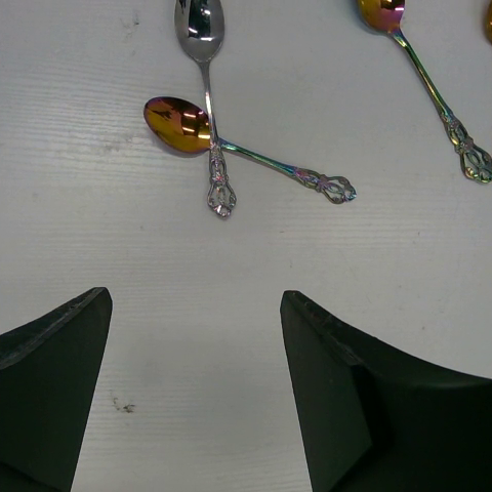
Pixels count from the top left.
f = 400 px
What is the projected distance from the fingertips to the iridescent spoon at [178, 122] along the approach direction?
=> Still 15.4 centimeters.
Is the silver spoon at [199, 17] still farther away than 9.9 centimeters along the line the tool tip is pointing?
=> Yes
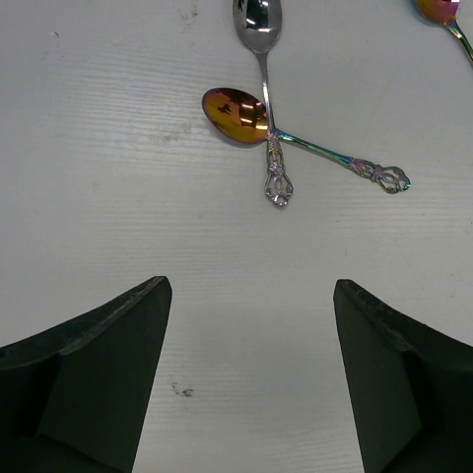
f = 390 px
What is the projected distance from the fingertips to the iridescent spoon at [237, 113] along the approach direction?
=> Still 15.0 centimeters.
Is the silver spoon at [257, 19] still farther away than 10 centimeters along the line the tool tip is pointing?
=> Yes
